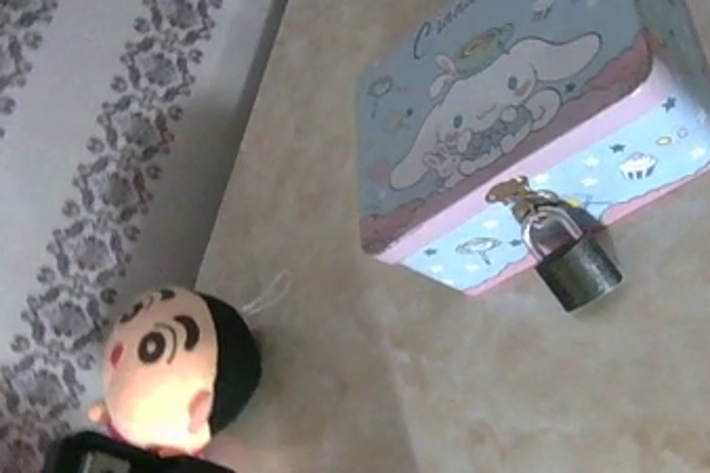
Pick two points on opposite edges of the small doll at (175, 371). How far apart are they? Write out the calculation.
Physical size ≈ 10.2 cm
Edge pixels: (105, 348), (251, 397)
Size in the image = √((251 - 105)² + (397 - 348)²) = 154 px
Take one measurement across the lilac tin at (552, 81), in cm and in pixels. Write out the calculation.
Physical size ≈ 18.2 cm
Edge pixels: (360, 184), (685, 11)
Size in the image = √((685 - 360)² + (184 - 11)²) = 368 px
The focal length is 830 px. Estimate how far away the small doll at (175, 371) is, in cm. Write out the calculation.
Distance = focal length × physical size / size in the image = 830 × 10.2 / 154 = 55.0 cm
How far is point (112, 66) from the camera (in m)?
0.728
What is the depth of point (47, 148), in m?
0.691
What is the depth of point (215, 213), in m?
0.797
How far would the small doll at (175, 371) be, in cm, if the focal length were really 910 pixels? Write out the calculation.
Distance = focal length × physical size / size in the image = 910 × 10.2 / 154 = 60.3 cm
